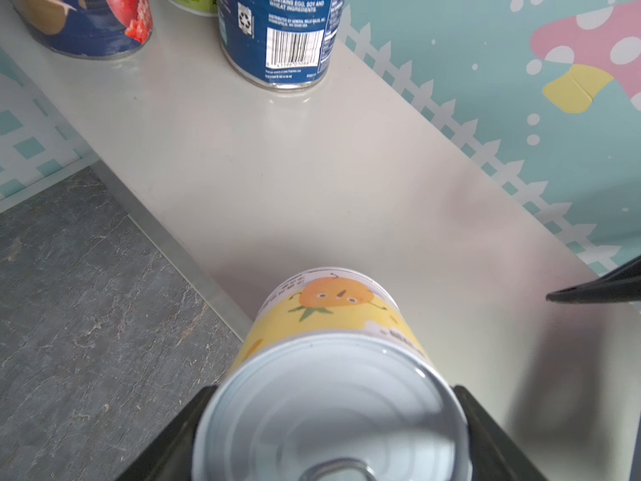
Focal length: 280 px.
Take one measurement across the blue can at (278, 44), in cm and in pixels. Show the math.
Actual span: about 7.8 cm
Opposite edges: (222, 44), (333, 44)
Span in pixels = 333 - 222 = 111 px
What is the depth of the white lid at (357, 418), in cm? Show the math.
Actual span: about 6.8 cm
Opposite edges: (202, 418), (464, 418)
Span in pixels = 464 - 202 = 262 px
Distance = focal length * actual span / span in pixels = 280 * 6.8 / 262 = 7.3 cm
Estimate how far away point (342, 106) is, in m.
0.225
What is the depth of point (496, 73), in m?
0.512
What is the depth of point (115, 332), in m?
0.425
